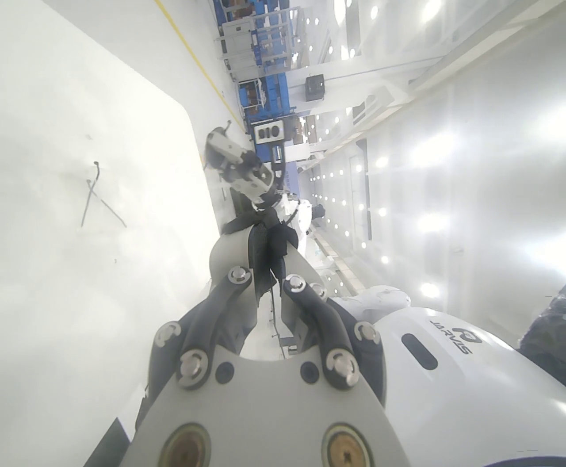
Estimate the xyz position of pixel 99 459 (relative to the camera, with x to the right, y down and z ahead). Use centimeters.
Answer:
(-22.8, 30.1, 26.1)

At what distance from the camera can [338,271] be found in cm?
654.2

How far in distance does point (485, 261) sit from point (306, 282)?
17.030 ft

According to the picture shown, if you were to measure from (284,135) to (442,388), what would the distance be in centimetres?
44.6

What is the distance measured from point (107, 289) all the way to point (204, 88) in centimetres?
361.5

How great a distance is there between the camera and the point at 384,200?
18.407 ft

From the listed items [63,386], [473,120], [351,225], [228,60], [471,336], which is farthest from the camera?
[351,225]

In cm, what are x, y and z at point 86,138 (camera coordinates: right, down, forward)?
(-30.2, -15.2, 32.0)

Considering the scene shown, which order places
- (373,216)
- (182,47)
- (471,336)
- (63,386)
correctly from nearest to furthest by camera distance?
(63,386)
(471,336)
(182,47)
(373,216)

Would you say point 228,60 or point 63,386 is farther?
point 228,60

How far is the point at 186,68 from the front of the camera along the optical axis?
8.001 feet

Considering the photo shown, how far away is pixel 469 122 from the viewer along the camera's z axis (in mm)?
3599

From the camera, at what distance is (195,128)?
2456 mm

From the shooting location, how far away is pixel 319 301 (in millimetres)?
81

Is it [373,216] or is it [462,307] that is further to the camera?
[373,216]

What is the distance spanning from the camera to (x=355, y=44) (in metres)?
5.09

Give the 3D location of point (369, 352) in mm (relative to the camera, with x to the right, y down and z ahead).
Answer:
(33, 40, 66)

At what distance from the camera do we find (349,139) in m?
6.52

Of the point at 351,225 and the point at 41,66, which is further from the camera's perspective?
the point at 351,225

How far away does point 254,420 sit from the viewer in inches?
1.97

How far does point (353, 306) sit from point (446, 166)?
503.3 cm

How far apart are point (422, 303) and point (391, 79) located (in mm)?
5471

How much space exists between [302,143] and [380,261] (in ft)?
15.11
